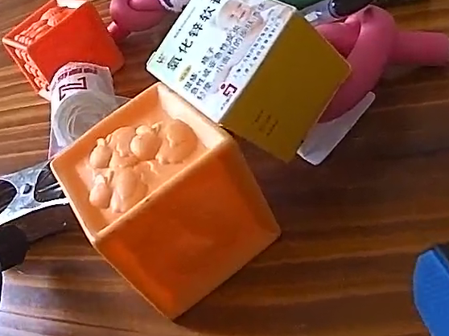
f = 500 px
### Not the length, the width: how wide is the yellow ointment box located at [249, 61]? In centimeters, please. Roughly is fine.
approx. 4 cm

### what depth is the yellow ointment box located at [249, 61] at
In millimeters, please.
approx. 158 mm

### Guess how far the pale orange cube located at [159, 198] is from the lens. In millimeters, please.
approx. 147 mm

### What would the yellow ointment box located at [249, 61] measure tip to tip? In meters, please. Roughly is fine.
approx. 0.06 m

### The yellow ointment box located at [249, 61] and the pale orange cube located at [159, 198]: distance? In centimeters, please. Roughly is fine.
approx. 5 cm

